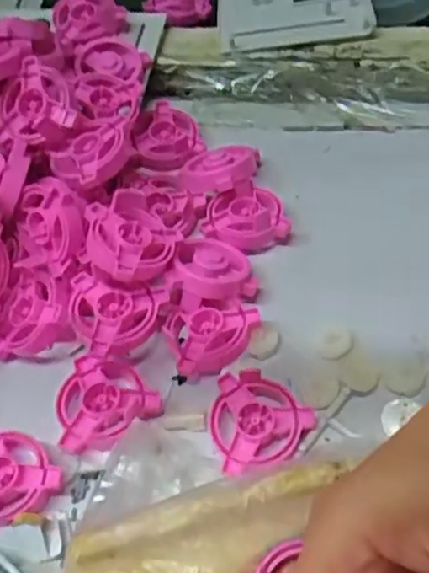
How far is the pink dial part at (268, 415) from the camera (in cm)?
34.4
